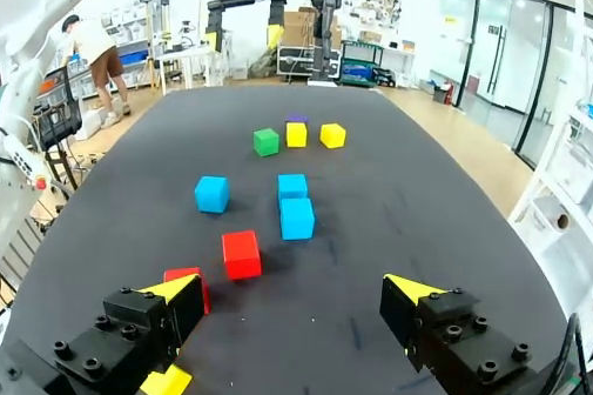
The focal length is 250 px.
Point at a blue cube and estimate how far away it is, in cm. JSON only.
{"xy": [211, 193], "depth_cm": 25.5}
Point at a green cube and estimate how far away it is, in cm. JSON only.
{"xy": [265, 138], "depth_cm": 36.1}
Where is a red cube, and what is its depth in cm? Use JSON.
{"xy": [242, 263], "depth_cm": 19.6}
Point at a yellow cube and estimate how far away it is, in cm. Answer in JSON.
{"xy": [331, 134], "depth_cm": 39.5}
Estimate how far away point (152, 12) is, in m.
2.690
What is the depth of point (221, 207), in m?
0.265
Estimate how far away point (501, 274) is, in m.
0.212
